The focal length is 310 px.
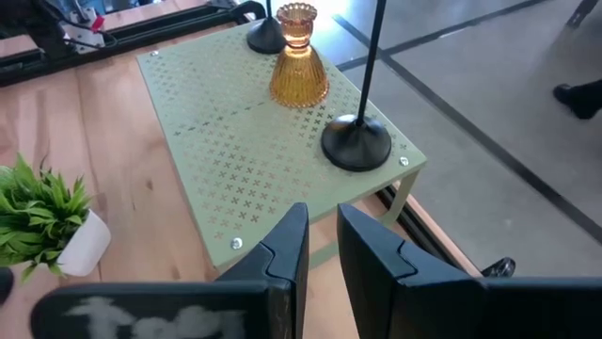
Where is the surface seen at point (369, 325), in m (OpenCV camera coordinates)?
(0.017, 0.039, 0.076)

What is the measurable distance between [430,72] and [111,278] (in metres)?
1.981

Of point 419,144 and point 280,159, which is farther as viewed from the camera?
point 419,144

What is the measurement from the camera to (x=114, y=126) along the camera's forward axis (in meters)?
0.514

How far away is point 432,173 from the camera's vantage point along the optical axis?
144.3 centimetres

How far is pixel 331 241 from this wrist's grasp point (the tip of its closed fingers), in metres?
0.288

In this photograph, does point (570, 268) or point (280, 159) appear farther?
point (570, 268)

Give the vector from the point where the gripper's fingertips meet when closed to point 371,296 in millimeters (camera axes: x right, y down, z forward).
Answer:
(6, 12, -35)

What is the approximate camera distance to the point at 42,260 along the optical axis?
296 millimetres

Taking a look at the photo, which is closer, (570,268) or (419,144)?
(570,268)

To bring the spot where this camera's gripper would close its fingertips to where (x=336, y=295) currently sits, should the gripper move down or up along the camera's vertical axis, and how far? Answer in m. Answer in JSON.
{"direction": "down", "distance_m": 0.123}

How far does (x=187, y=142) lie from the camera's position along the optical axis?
0.306 metres

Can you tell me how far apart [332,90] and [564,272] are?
4.455 ft

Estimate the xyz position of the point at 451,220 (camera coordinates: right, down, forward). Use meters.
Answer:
(0.641, 0.219, 1.297)

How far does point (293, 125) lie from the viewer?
0.319 m

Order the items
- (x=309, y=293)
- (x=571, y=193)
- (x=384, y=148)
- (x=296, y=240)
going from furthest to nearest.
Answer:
1. (x=571, y=193)
2. (x=309, y=293)
3. (x=384, y=148)
4. (x=296, y=240)

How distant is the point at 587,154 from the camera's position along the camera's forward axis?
149.8cm

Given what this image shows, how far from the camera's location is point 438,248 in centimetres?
36.6

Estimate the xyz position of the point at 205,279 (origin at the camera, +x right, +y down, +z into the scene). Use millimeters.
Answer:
(-111, 129, 360)

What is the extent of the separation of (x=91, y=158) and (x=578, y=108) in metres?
2.203

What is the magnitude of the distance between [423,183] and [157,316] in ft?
4.916

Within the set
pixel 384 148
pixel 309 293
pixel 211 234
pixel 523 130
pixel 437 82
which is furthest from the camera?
pixel 437 82

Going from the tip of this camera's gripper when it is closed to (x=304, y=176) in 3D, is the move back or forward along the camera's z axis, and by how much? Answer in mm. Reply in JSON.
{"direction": "forward", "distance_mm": 170}

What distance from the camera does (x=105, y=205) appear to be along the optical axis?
42.3 cm

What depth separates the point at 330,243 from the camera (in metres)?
0.384

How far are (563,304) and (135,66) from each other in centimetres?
71.8

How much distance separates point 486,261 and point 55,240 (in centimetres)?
135.0
